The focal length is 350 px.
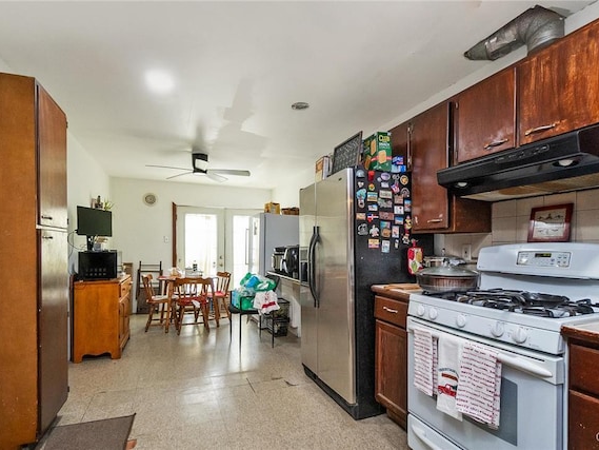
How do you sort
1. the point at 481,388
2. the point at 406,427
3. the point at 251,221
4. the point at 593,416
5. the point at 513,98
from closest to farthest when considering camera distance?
the point at 593,416 → the point at 481,388 → the point at 513,98 → the point at 406,427 → the point at 251,221

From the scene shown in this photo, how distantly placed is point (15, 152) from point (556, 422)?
2845 mm

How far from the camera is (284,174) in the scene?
6.10 metres

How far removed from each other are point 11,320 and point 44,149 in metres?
0.99

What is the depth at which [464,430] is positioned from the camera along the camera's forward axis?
169 cm

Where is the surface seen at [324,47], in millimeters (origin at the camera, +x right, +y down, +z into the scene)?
(158, -1108, 2173)

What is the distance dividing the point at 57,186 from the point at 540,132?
2.86 m

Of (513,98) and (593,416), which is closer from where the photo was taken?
(593,416)

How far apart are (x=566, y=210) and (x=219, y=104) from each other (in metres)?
2.65

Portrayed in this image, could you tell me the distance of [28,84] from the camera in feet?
6.27

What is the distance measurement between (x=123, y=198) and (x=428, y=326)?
604cm

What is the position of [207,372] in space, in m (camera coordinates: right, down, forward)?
(-0.88, 1.41, 3.31)

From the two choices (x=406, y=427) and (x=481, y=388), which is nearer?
(x=481, y=388)

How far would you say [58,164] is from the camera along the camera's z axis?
7.51ft

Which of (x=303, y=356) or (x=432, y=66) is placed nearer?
(x=432, y=66)

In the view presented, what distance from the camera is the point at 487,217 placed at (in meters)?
2.44

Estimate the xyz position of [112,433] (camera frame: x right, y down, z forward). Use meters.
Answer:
(-1.23, 1.37, 2.26)

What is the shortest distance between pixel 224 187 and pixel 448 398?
6.10 metres

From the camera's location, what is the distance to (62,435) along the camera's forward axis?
2.23 meters

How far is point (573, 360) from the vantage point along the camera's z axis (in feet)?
4.28

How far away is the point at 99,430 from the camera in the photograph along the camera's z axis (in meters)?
2.30

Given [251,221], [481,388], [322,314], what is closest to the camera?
[481,388]

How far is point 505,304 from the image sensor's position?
163 cm
